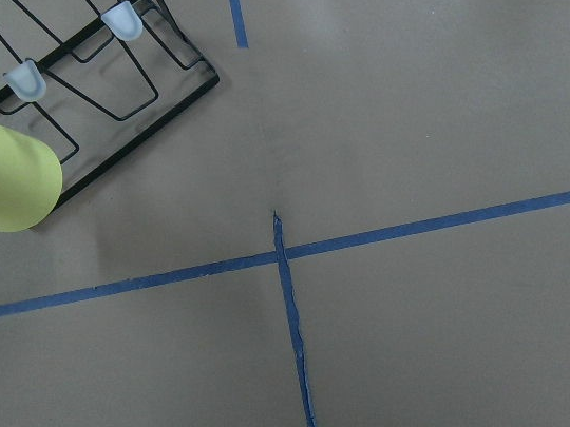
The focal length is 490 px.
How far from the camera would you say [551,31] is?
449 mm

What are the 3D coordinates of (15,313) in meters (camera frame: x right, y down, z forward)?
(-0.238, 0.088, 0.434)

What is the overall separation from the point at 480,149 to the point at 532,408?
213mm

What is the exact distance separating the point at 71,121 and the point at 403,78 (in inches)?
12.56

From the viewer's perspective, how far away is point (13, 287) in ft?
1.443

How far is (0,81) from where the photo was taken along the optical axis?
49.1cm

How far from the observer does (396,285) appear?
0.410 m

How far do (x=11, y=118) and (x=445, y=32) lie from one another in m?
0.428

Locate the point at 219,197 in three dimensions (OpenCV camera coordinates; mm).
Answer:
(-59, -14, 442)

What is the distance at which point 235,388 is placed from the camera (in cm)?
40.3

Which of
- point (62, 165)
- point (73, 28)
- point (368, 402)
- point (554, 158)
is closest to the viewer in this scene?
point (368, 402)

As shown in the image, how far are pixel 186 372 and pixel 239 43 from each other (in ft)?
1.010

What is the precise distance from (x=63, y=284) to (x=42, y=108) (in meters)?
0.177

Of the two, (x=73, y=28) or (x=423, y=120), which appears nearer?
(x=423, y=120)

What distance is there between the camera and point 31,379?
420mm

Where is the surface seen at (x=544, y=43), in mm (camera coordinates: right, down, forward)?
(238, -156, 447)

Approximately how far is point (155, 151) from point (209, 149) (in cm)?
5.1

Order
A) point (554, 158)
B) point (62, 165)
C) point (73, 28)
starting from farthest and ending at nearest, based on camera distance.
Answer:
1. point (73, 28)
2. point (62, 165)
3. point (554, 158)

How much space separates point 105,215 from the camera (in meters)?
0.448

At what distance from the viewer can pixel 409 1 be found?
46.9 cm

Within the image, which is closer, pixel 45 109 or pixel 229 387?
pixel 229 387

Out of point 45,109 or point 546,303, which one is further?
point 45,109

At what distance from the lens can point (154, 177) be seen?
1.483 feet
